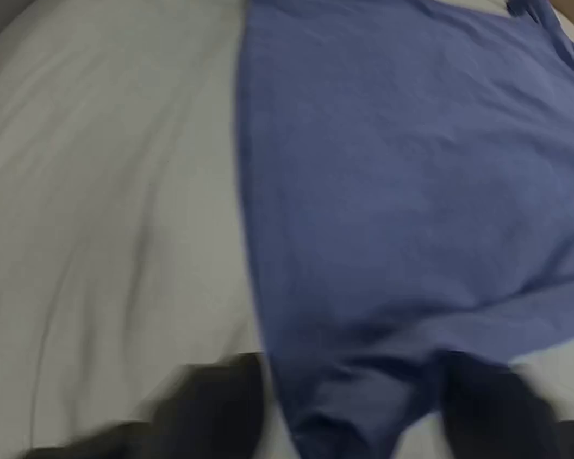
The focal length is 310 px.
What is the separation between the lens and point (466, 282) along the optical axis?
142 mm

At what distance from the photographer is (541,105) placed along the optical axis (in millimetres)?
222

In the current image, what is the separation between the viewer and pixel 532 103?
220 millimetres

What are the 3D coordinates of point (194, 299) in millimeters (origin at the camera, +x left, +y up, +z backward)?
(42, -31, -134)

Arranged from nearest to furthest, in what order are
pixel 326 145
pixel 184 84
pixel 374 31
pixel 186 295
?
pixel 186 295 < pixel 326 145 < pixel 184 84 < pixel 374 31

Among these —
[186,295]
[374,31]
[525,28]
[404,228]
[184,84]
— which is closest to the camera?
[186,295]

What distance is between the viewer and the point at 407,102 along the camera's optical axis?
20.1cm

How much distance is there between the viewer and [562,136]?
0.656ft

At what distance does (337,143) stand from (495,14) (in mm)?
434

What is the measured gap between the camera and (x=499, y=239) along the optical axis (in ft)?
0.506

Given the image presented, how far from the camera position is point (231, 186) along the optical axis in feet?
0.534

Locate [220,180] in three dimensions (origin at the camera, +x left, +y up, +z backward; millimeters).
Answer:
(36, 26, -164)

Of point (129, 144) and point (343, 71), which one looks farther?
point (343, 71)

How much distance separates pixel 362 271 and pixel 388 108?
0.404 ft

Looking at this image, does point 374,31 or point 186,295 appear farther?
point 374,31

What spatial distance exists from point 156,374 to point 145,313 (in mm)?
27

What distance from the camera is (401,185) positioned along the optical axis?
171 mm

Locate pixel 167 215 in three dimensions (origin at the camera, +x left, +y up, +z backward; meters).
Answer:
(0.062, 0.007, -0.153)

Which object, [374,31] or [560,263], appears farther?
[374,31]

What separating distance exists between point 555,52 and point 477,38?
0.198 m

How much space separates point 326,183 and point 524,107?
0.222 metres

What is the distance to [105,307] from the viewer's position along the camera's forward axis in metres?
0.130

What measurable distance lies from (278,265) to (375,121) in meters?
0.117
